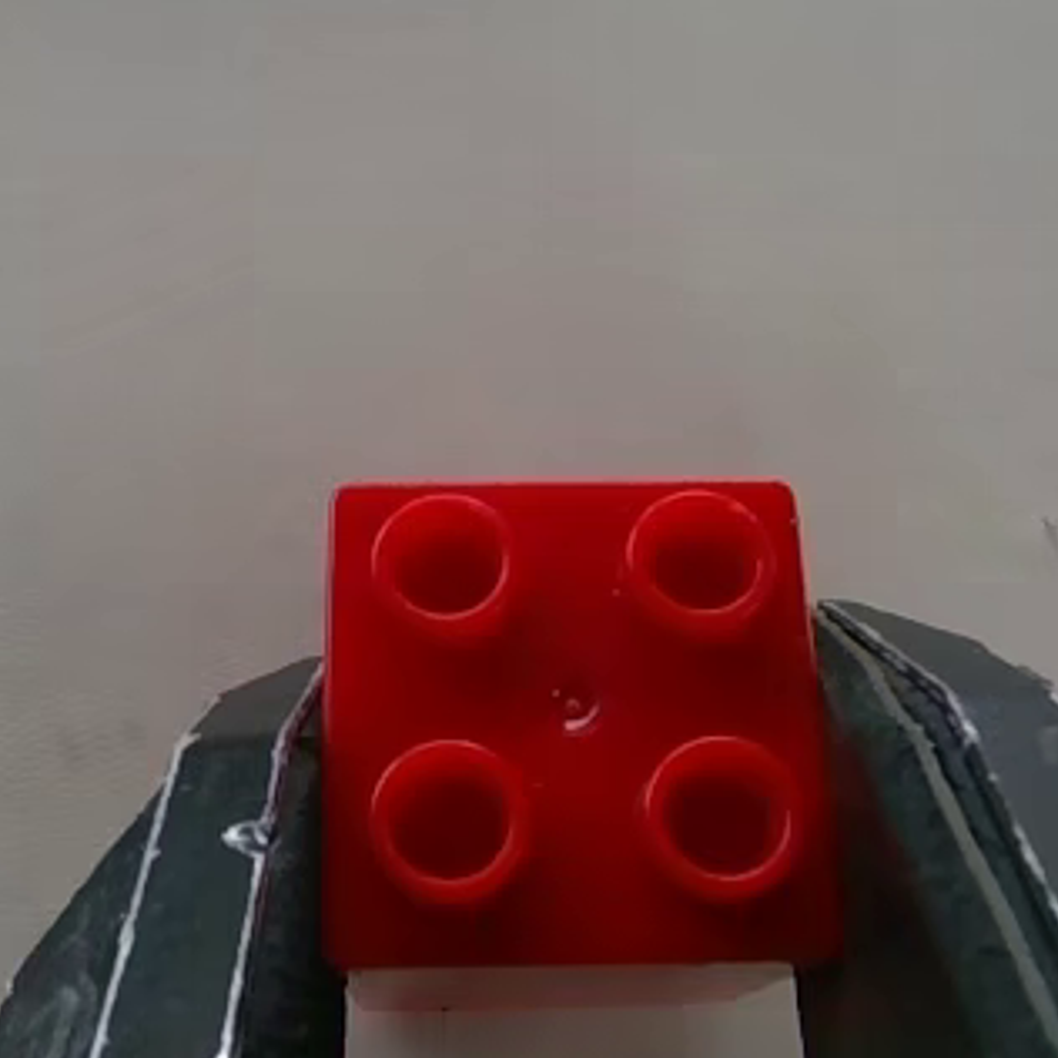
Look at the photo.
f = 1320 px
true width of the red toy block located at (570, 694)	3.1 centimetres
the red toy block located at (570, 694) distance to camera	8.2 centimetres
